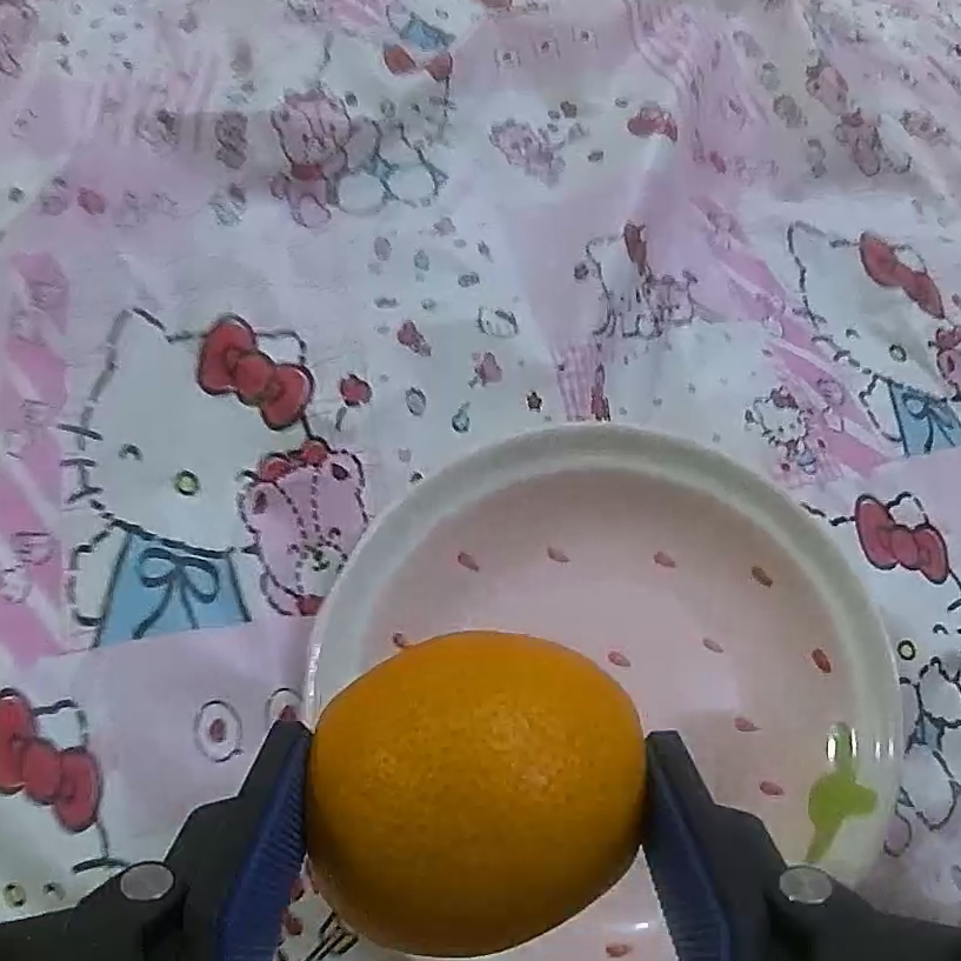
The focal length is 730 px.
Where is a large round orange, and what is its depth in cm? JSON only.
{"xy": [479, 774], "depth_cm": 9.6}
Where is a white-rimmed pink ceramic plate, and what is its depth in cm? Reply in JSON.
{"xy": [629, 546], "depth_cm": 25.8}
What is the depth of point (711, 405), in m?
0.278
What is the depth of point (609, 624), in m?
0.251
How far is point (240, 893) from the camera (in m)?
0.077
